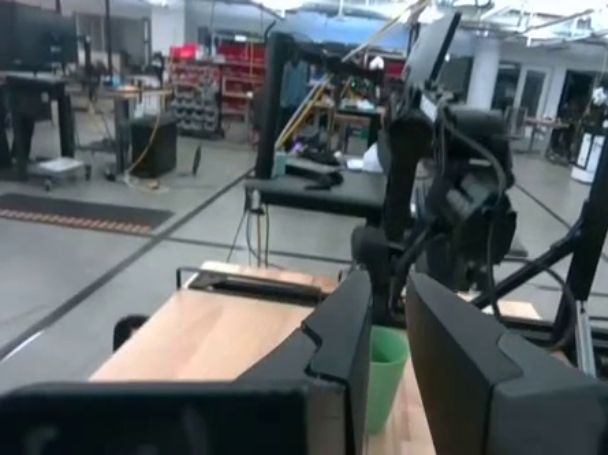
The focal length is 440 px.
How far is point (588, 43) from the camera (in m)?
4.595
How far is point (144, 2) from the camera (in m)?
4.665
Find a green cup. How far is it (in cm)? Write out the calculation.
Location: (390, 350)
Endpoints: (385, 422), (390, 329)
Apparent size = √((390 − 385)² + (422 − 329)²) = 93 px
True size ≈ 12.0 cm
Depth = focal length × true size ÷ apparent size = 440 × 12.0 ÷ 93 = 56.8 cm
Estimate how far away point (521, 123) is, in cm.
494.2
